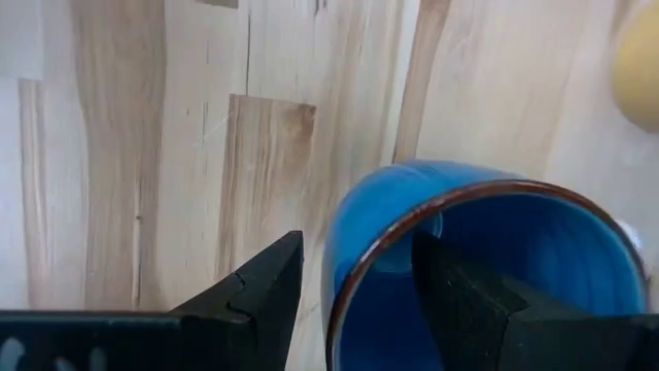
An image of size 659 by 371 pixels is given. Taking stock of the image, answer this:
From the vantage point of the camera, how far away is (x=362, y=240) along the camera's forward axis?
0.086m

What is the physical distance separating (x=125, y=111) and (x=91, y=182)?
4.1cm

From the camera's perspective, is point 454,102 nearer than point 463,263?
No

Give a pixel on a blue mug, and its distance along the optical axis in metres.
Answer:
(535, 258), 0.117 metres

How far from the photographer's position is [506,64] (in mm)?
173

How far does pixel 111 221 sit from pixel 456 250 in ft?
0.564

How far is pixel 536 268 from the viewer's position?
117 millimetres

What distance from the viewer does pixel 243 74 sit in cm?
16.4

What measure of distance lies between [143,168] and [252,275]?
0.128 meters

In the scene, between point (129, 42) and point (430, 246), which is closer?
point (430, 246)

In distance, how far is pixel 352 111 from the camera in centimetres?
17.2

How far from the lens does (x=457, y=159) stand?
7.14 inches

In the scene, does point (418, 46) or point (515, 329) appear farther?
point (418, 46)

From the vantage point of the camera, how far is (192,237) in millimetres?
179

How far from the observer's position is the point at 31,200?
6.63 inches

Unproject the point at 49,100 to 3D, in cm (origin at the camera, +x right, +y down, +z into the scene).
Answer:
(-13.7, -4.3, 16.0)

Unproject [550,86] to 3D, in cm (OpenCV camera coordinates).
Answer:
(11.7, -5.5, 17.7)

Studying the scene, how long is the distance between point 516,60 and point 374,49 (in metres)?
0.076
